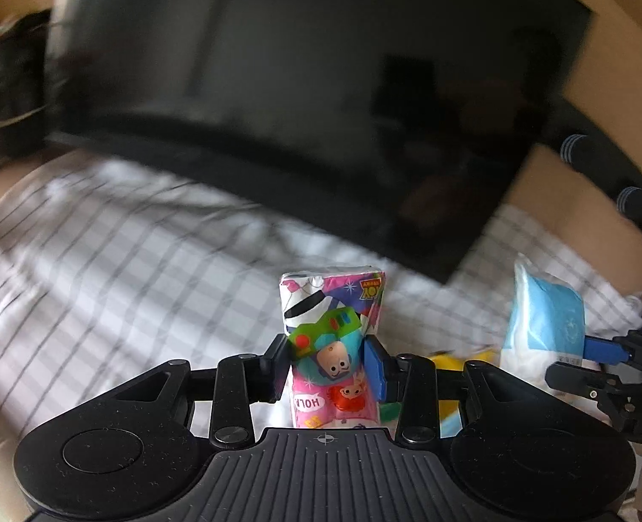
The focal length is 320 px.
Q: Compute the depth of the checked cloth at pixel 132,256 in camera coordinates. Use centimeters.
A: about 35.2 cm
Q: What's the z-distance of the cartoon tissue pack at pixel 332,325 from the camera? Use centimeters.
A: about 13.8 cm
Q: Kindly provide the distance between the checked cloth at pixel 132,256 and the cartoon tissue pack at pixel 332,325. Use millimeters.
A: about 325 mm
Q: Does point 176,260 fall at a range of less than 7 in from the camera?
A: no
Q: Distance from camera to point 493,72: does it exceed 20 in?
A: no
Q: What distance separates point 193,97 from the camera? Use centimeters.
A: about 34.3 cm
